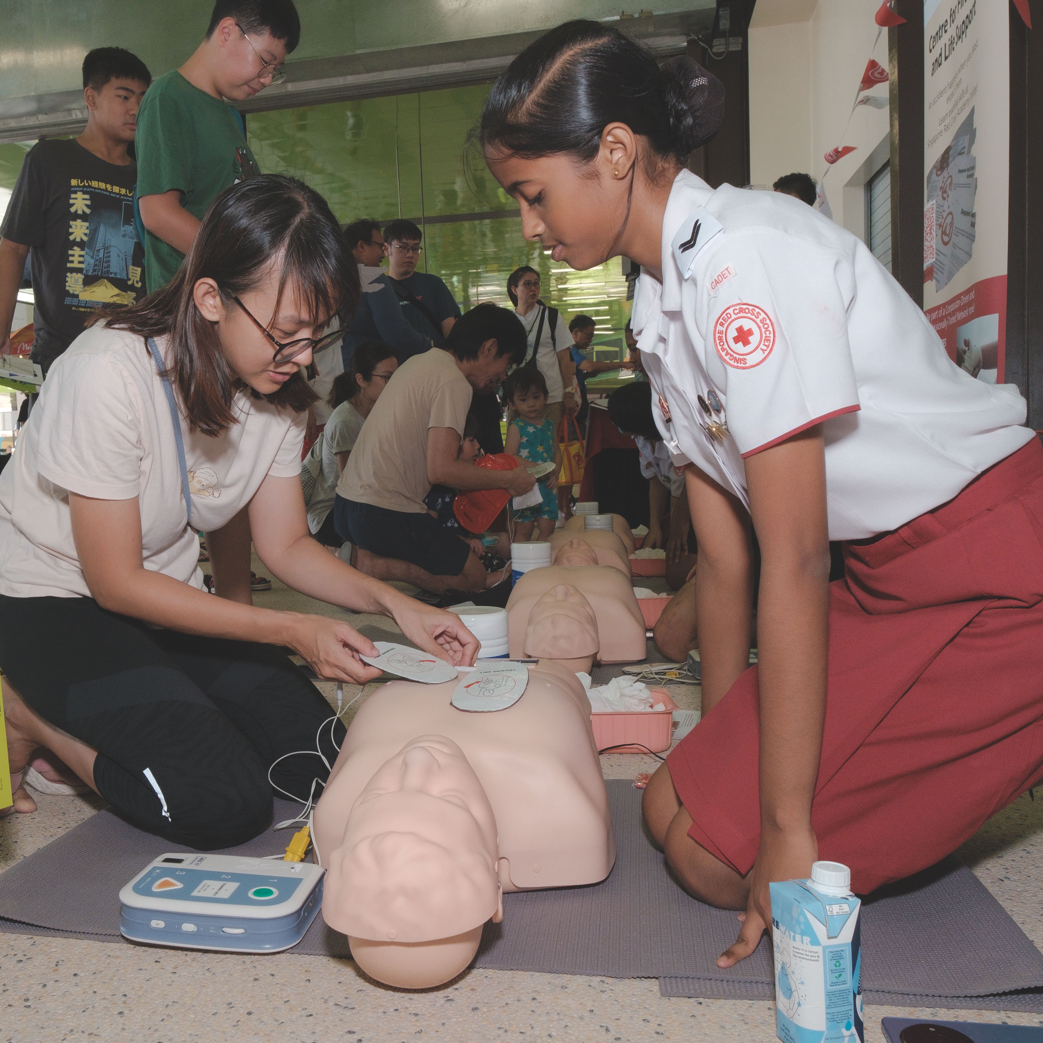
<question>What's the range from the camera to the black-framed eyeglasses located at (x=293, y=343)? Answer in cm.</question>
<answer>144.3 centimetres.</answer>
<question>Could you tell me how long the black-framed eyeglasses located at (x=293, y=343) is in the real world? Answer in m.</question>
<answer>0.130 metres.</answer>
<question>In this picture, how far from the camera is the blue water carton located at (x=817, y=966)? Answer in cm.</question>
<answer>99.6 centimetres.</answer>
